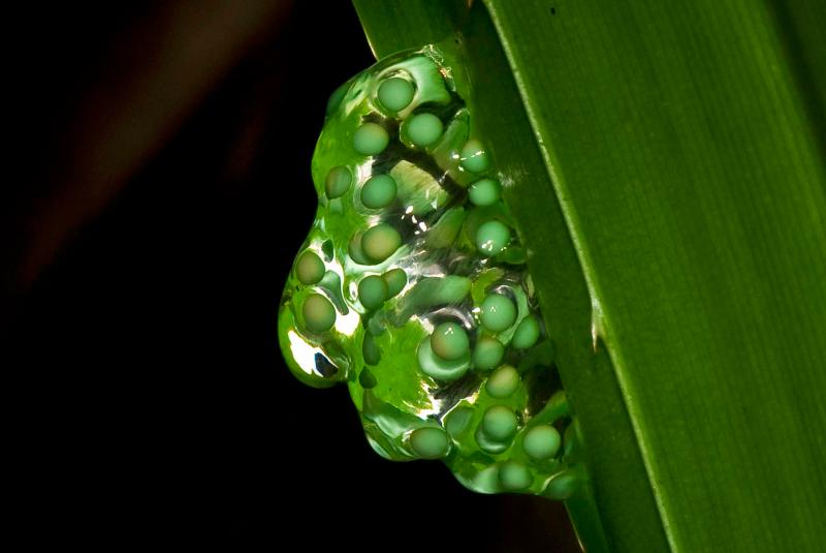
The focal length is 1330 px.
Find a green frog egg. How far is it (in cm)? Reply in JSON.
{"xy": [440, 364], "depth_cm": 8.4}
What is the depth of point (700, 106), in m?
0.072
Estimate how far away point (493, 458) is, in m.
0.086
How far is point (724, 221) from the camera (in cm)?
7.3
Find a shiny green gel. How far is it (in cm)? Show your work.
Position in the image: (427, 286)
Endpoints: (362, 72), (489, 491)
Size in the image = √((489 - 362)² + (491 - 72)²) = 438 px
Actual size ≈ 2.8 cm
Distance from the camera = focal length × actual size / size in the image = 1330 × 2.8 / 438 = 8.5 cm
